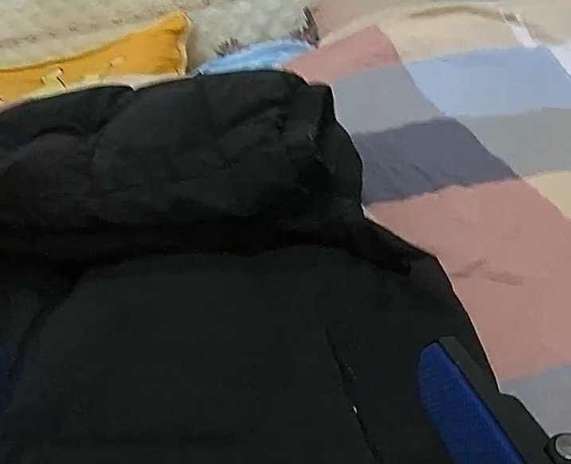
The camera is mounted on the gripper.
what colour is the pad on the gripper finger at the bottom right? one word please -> blue
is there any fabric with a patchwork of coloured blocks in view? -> yes, there is
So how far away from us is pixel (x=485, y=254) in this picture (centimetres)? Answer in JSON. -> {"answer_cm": 39.2}
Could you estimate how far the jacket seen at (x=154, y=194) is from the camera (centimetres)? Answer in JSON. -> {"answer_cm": 36.1}
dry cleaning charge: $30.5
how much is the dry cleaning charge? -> $30.5
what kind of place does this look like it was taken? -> on a bed
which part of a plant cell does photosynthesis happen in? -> the chloroplasts
